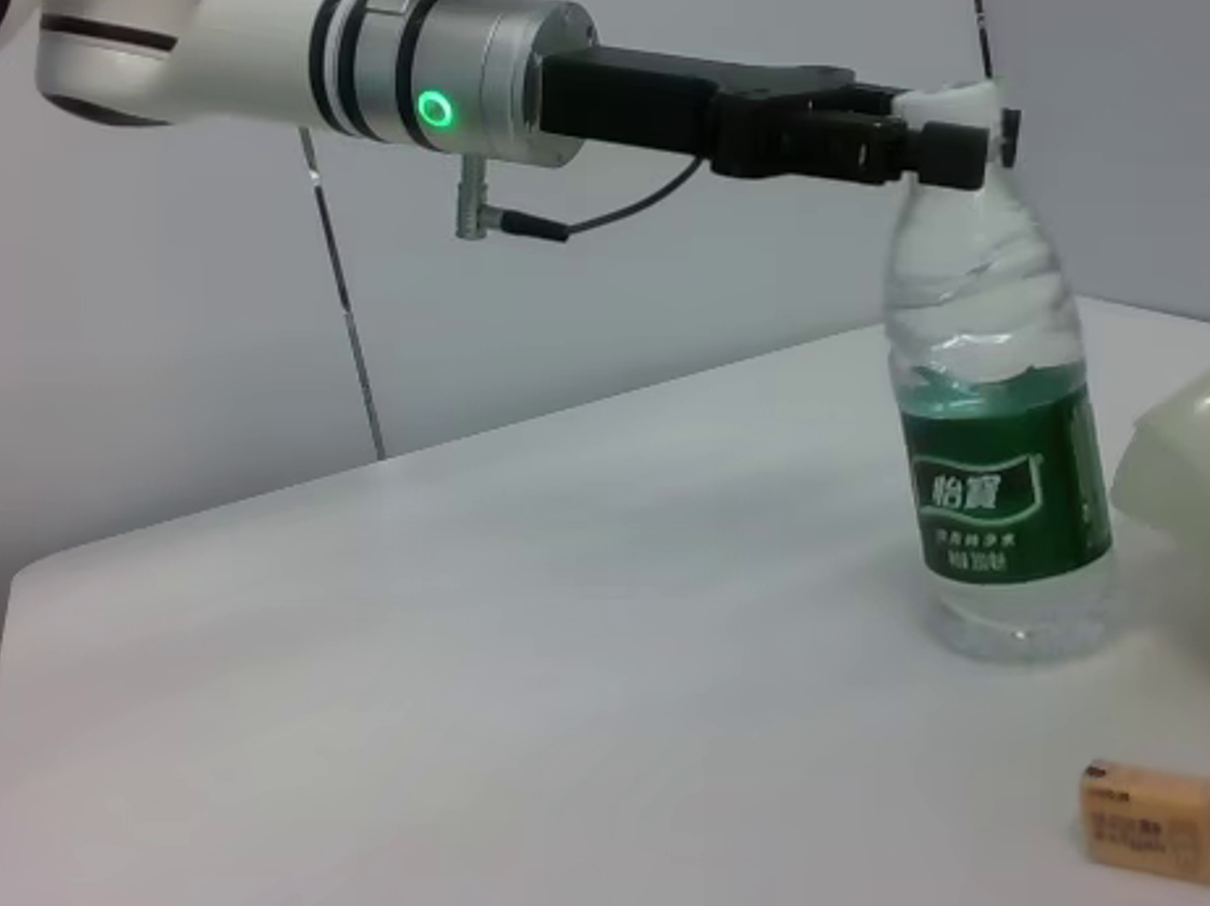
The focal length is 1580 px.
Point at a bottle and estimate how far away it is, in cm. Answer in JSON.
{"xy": [980, 305], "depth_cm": 47.4}
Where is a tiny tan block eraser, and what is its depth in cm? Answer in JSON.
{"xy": [1148, 820], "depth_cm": 37.1}
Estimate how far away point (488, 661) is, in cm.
57.6
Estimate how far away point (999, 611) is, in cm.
49.1
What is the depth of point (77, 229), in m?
0.818
